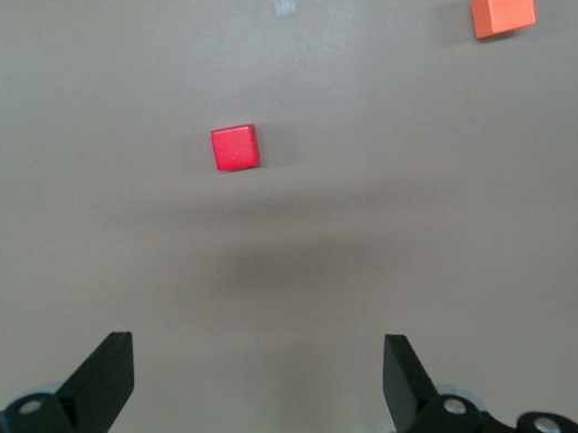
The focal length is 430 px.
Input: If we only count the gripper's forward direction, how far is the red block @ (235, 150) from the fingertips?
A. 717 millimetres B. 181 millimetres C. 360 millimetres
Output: C
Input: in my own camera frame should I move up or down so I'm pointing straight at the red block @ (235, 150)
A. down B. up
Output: B
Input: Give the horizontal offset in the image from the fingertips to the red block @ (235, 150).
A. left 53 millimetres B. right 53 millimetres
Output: A
